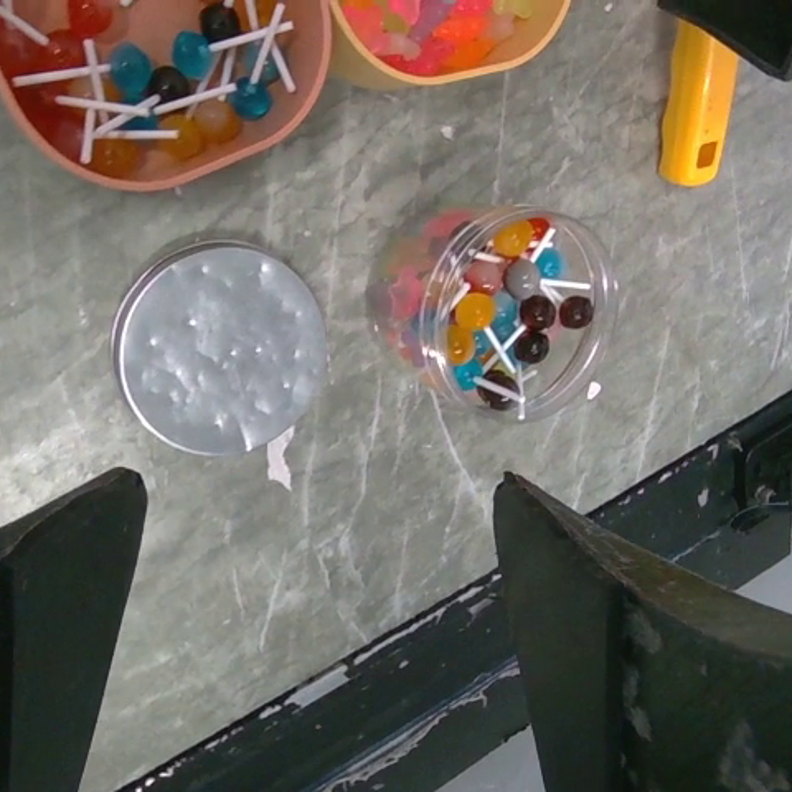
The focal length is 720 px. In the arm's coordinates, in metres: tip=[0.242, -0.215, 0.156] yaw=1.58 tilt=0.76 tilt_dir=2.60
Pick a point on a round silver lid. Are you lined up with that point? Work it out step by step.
Round silver lid: pixel (216, 325)
Where the gripper would land if lowered straight down: (168, 361)
Offset right in the picture ≈ 0.019 m
Offset up in the picture ≈ 0.012 m
Picture right, in the arm's axes = (cos(yaw), sin(yaw)) = (cos(1.58), sin(1.58)) = (-0.009, 1.000)
Picture up, in the arm's axes = (-sin(yaw), cos(yaw)) = (-1.000, -0.009)
Move = offset right * picture right + offset up * picture up = 0.019 * (-0.009, 1.000) + 0.012 * (-1.000, -0.009) = (-0.012, 0.019) m
Goal = tip + move = (0.242, -0.215) + (-0.012, 0.019) = (0.230, -0.196) m
Distance to move = sqrt((-0.012)^2 + 0.019^2) = 0.022 m
Lined up (within 0.02 m)? 0.022 >= 0.02, so no
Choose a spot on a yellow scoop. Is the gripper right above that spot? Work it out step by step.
Yellow scoop: pixel (703, 61)
Where the gripper would land if lowered straight down: (168, 361)
Offset right in the picture ≈ 0.234 m
Offset up in the picture ≈ 0.121 m
Picture right, in the arm's axes = (cos(yaw), sin(yaw)) = (cos(1.58), sin(1.58)) = (-0.009, 1.000)
Picture up, in the arm's axes = (-sin(yaw), cos(yaw)) = (-1.000, -0.009)
Move = offset right * picture right + offset up * picture up = 0.234 * (-0.009, 1.000) + 0.121 * (-1.000, -0.009) = (-0.123, 0.233) m
Goal = tip + move = (0.242, -0.215) + (-0.123, 0.233) = (0.119, 0.018) m
Distance to move = sqrt((-0.123)^2 + 0.233^2) = 0.263 m
Lined up (within 0.02 m)? 0.263 >= 0.02, so no
